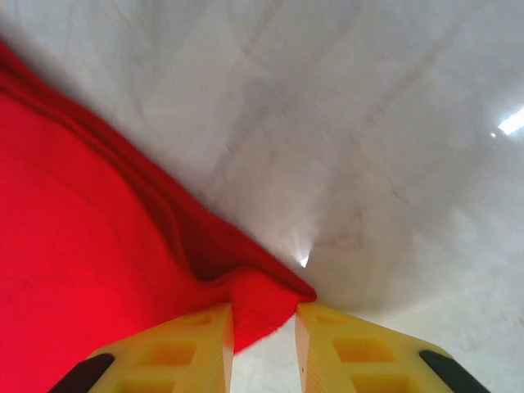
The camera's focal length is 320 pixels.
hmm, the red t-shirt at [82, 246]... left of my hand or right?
Left.

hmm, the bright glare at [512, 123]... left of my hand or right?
Right.

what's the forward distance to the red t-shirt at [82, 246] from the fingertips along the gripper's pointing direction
~7 mm.

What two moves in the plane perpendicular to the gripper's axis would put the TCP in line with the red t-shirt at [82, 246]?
Left 51 mm, up 21 mm.

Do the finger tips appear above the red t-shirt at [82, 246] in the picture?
No.

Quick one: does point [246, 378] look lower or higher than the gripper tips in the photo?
Lower.

